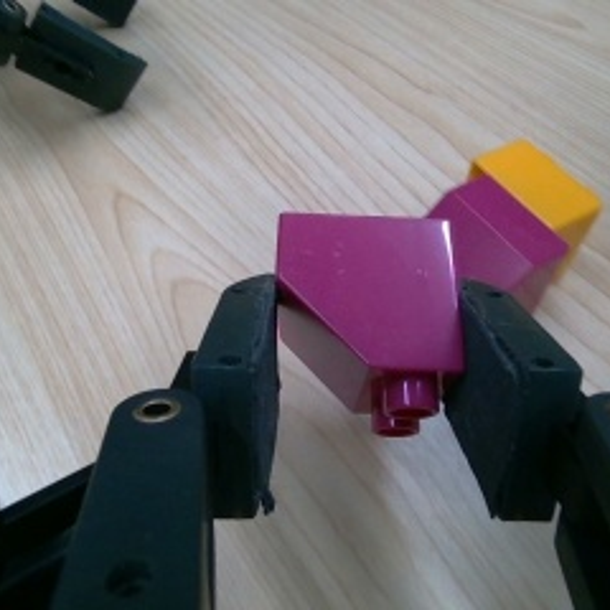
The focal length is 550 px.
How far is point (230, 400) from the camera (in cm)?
7.3
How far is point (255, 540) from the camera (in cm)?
12.4
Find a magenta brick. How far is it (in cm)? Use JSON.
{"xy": [364, 303], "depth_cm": 9.3}
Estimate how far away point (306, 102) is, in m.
0.22
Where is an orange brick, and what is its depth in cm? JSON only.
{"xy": [540, 186], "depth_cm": 14.7}
